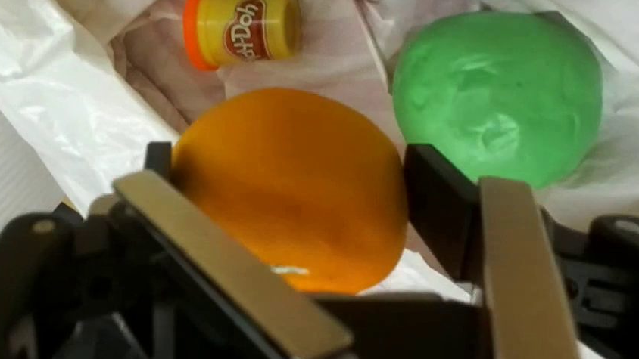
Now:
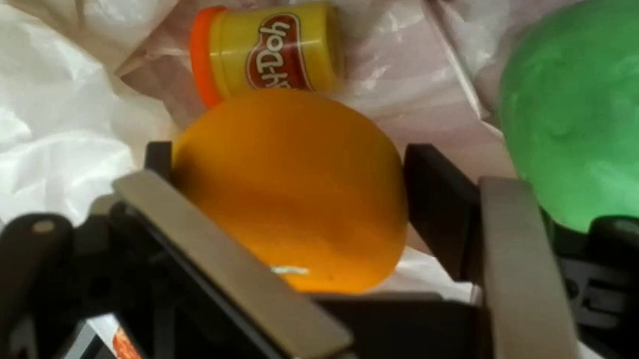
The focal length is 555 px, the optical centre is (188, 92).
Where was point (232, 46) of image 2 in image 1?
[214, 18]
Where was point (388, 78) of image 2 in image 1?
[328, 55]
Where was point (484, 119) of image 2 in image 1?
[389, 92]
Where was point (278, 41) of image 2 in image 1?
[248, 19]
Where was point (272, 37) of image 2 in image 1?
[244, 15]
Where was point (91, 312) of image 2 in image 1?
on the gripper
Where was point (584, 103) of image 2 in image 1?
[434, 88]
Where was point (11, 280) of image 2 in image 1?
on the gripper
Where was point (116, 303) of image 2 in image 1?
on the gripper
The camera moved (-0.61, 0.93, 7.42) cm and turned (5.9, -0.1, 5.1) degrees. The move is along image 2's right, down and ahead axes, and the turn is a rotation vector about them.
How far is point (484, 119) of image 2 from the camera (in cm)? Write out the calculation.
Match in image 1: (389, 92)
Lens distortion: small
With the camera's turn undone = (389, 92) rotated by (-5.9, 0.1, -5.1) degrees = (393, 131)
Disparity in x = 393 − 484 = -91 px
Pixels from centre = 393 − 188 = 205 px
Depth = (focal length × move right − pixels from centre × move ahead) ÷ disparity = (555 × (-0.61) − 205 × 7.42) ÷ (-91) = (-338.55 − 1521.1) ÷ (-91) = -1859.65 ÷ (-91) = 20.4 cm
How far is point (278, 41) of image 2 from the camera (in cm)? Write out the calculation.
Match in image 1: (248, 19)
Lens distortion: small
With the camera's turn undone = (248, 19) rotated by (-5.9, 0.1, -5.1) degrees = (244, 71)
Disparity in x = 244 − 278 = -34 px
Pixels from centre = 244 − 188 = 56 px
Depth = (focal length × move right − pixels from centre × move ahead) ÷ disparity = (555 × (-0.61) − 56 × 7.42) ÷ (-34) = (-338.55 − 415.52) ÷ (-34) = -754.07 ÷ (-34) = 22.2 cm
